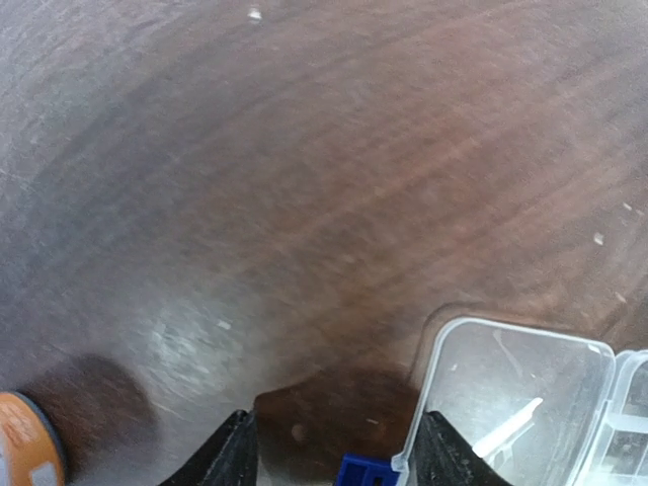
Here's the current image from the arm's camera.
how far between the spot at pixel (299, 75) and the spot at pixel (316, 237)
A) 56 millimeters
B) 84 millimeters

A) 56 millimeters

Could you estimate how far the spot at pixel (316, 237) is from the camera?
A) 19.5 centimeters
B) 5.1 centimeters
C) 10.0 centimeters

C) 10.0 centimeters

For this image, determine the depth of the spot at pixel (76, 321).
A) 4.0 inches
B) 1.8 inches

A) 4.0 inches

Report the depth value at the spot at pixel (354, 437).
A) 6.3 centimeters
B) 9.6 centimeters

B) 9.6 centimeters

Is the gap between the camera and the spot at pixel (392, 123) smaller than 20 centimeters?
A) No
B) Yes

B) Yes

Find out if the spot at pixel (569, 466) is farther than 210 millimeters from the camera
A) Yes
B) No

B) No

